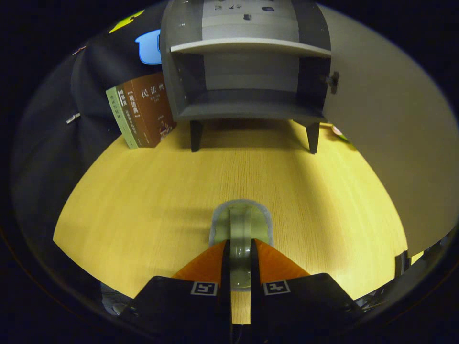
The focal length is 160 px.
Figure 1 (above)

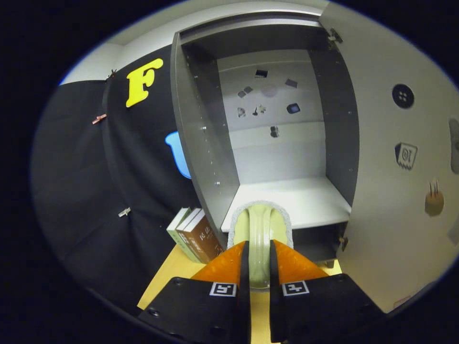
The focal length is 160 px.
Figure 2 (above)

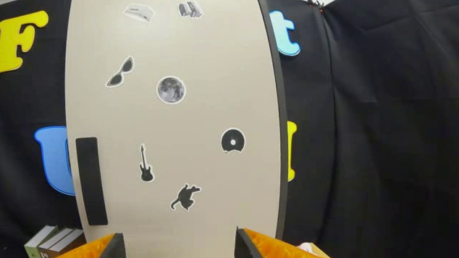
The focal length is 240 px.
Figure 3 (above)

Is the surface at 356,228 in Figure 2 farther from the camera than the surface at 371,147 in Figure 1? Yes
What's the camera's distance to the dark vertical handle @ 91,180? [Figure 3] 30.3 centimeters
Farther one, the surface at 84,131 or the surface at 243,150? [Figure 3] The surface at 243,150
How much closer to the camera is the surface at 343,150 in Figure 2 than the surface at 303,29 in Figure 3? 86.5 centimeters
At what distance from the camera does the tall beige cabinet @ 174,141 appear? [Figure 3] 36.5 centimeters
